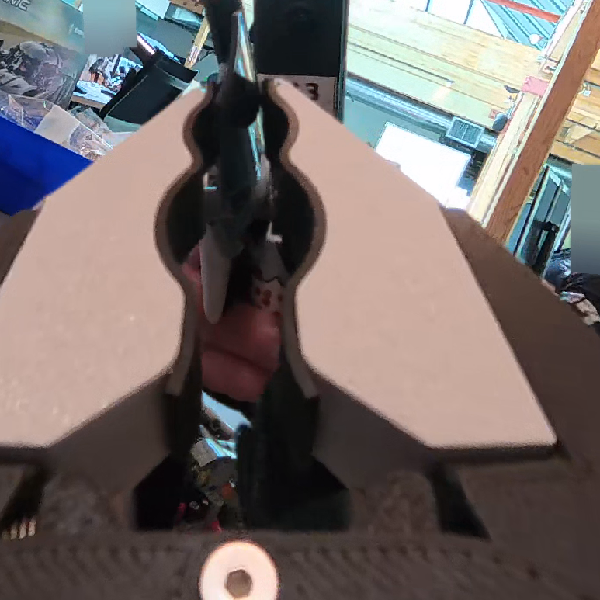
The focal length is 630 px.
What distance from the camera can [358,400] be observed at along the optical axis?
0.07 metres

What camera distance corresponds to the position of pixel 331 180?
9.9 cm

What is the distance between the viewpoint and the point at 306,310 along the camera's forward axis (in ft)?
0.27

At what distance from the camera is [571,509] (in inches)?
2.63

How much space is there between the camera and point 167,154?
0.10 m

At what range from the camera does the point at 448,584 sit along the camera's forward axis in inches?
2.26

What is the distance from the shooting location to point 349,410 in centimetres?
7.3
